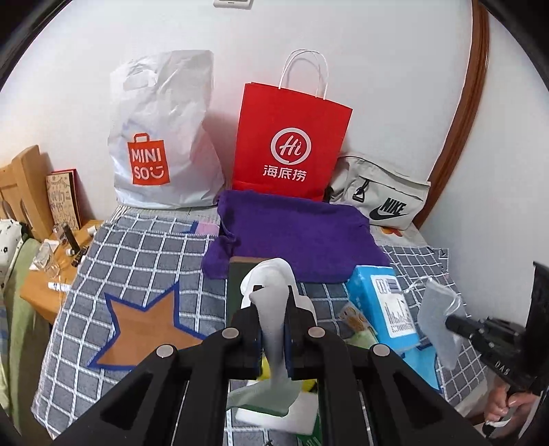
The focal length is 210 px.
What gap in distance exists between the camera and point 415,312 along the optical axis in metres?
0.343

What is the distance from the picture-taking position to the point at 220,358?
62mm

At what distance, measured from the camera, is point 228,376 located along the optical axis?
0.210ft

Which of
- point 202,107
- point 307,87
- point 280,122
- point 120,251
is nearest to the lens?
point 202,107

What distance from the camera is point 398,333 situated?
0.249 metres

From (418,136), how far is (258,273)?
2.413ft

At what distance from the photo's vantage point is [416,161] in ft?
1.921

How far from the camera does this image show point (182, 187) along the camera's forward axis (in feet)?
1.234

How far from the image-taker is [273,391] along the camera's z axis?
11.2 centimetres

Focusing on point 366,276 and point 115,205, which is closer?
point 366,276

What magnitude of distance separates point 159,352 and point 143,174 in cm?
37.0

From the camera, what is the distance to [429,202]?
658mm

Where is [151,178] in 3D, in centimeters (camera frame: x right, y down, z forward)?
(-22.2, -11.2, 33.6)

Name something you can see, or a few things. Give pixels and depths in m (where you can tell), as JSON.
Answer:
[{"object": "white plastic bag", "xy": [165, 137], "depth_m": 0.288}, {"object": "orange star", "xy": [148, 326], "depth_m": 0.240}, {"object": "red paper bag", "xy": [292, 140], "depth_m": 0.404}, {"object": "small wooden table", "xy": [42, 277]}, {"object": "checked bedspread", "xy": [144, 254], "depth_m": 0.327}, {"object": "purple towel", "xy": [299, 236], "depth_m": 0.441}]

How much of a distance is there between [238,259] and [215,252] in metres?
0.048

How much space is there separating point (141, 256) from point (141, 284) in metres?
0.061

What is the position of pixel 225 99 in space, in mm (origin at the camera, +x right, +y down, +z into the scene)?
(-109, -336, 421)

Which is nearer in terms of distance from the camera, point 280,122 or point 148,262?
point 148,262
